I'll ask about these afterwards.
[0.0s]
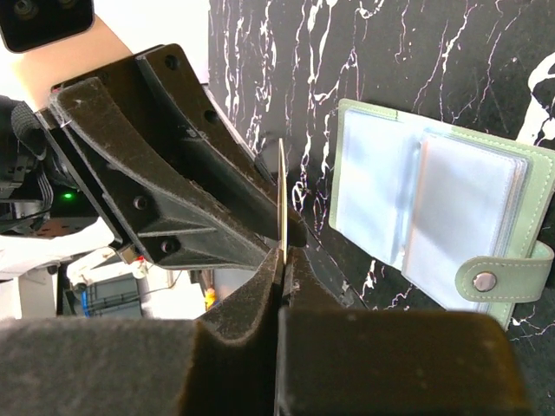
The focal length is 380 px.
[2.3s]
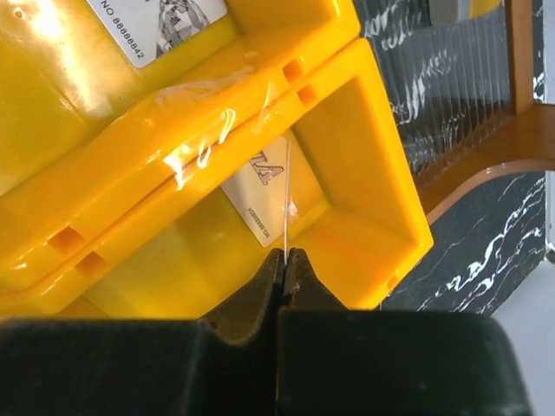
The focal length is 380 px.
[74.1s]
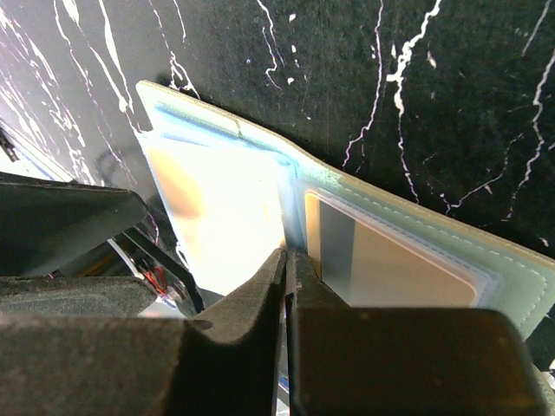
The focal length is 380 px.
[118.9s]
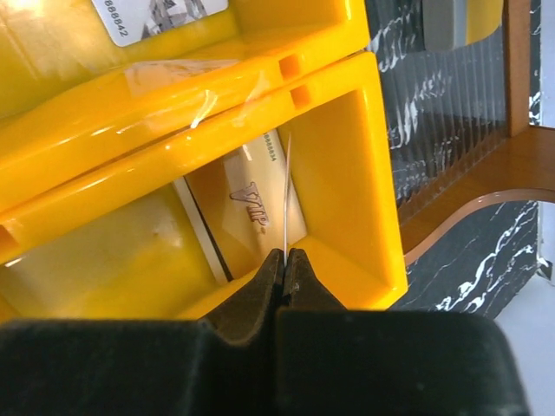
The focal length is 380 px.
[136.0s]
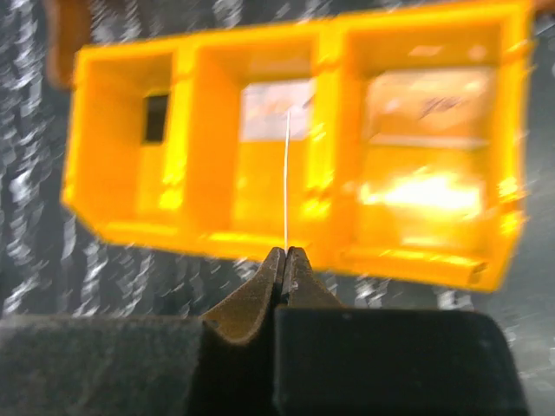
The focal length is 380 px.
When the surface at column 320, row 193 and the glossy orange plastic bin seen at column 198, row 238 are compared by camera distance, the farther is the glossy orange plastic bin seen at column 198, row 238.
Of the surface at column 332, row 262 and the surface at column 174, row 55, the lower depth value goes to the surface at column 332, row 262.
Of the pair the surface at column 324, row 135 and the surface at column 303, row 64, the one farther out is the surface at column 303, row 64.
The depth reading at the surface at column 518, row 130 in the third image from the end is 69 millimetres.
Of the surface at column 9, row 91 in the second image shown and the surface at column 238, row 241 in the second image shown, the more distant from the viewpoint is the surface at column 238, row 241 in the second image shown.
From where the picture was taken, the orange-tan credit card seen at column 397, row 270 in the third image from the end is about 107 millimetres away.
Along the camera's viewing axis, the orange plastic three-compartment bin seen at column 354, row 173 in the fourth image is 159 millimetres out.
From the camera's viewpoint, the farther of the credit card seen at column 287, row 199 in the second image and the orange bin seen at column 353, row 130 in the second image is the credit card.
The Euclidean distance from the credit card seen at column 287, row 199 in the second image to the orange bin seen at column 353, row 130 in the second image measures 74 millimetres.
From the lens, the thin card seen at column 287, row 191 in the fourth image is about 214 millimetres away.
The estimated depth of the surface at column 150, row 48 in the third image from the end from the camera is 145 millimetres.
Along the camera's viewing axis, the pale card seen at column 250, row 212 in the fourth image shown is 207 millimetres out.
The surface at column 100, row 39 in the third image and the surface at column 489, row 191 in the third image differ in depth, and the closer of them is the surface at column 489, row 191 in the third image.
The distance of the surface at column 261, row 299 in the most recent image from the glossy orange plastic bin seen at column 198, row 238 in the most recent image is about 245 millimetres.
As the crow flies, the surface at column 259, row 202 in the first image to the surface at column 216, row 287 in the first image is 740 millimetres.
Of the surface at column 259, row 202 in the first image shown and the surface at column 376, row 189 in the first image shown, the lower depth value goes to the surface at column 259, row 202 in the first image shown.
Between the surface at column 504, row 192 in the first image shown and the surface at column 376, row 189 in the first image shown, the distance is 97 millimetres.
